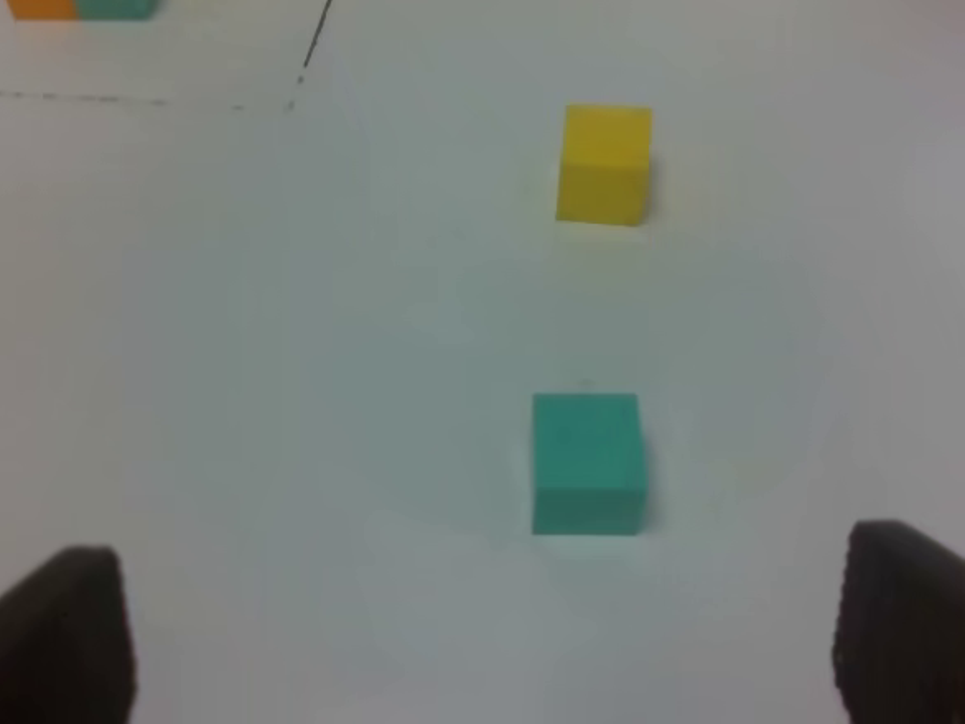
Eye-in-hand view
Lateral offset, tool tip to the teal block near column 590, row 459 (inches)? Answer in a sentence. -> Measured sideways from the fingers, the position of the teal block near column 590, row 459 is 2.2 in right.
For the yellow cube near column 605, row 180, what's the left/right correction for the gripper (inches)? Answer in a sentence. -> For the fingers to line up with the yellow cube near column 605, row 180, the hand should shift 3.2 in right.
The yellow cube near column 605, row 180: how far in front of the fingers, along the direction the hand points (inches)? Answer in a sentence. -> In the gripper's forward direction, the gap from the tips to the yellow cube near column 605, row 180 measures 13.2 in.
